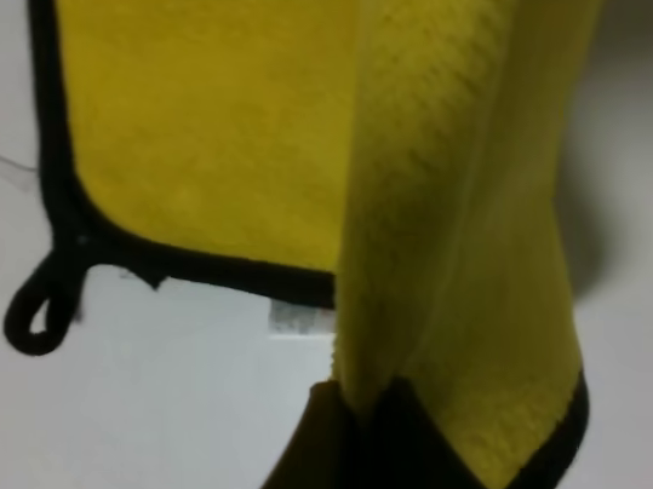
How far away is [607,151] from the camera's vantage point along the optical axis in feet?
0.671

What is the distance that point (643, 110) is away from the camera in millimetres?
200

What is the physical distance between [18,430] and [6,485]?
0.081 feet

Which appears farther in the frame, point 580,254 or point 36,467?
point 36,467

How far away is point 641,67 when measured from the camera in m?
0.199

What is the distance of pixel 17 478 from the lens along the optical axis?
0.287 metres

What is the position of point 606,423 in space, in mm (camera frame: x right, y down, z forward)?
(82, 52, 216)

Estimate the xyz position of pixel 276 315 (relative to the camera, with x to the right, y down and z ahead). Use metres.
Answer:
(-0.017, 0.024, 0.243)

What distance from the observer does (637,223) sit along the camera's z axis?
20.5 cm

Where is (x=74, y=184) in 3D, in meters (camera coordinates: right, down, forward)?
(-0.082, -0.020, 0.243)

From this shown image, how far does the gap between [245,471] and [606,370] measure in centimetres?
12.5

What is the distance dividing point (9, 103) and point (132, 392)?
11.2 cm

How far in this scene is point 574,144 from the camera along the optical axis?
0.207 m

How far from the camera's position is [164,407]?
0.263 metres

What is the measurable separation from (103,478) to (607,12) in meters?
0.230

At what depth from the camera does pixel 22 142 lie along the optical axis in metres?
0.266

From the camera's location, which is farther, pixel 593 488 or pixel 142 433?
pixel 142 433

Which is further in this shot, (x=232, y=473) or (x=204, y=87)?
(x=232, y=473)

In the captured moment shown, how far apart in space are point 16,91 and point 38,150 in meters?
0.025

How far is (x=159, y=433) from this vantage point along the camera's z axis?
26.5 centimetres

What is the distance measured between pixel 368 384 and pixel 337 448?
0.036 ft
